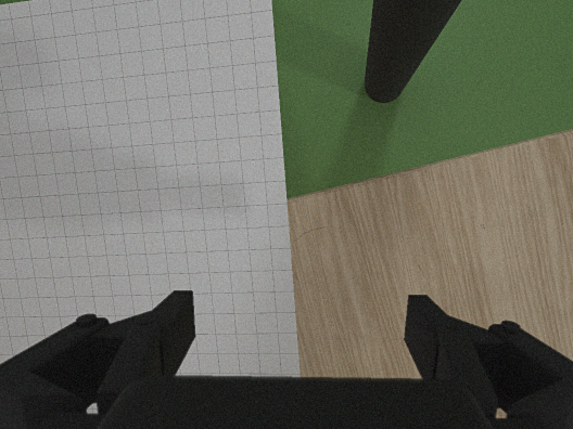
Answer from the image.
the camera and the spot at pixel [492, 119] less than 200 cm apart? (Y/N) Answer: Y
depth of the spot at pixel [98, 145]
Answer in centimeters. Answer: 26.8
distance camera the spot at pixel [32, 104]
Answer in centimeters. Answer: 27.3
